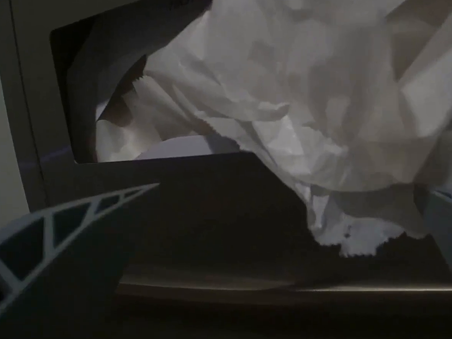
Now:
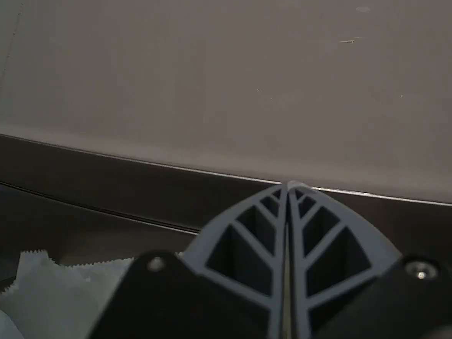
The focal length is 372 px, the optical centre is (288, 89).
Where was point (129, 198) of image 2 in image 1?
out of view
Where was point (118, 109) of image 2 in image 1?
out of view
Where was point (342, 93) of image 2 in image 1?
out of view
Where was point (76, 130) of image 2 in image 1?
out of view
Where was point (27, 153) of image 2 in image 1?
out of view
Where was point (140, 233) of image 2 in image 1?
out of view
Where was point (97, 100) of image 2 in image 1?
out of view
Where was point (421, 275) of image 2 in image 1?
on the gripper
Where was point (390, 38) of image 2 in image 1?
out of view
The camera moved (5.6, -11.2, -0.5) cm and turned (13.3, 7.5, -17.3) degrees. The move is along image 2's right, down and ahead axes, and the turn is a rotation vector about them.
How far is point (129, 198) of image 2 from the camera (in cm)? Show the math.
In image 1: out of view, so can't triangulate
Depth by eye ≈ 16.8 cm
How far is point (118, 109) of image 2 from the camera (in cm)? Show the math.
In image 1: out of view, so can't triangulate
Depth by eye ≈ 18.6 cm
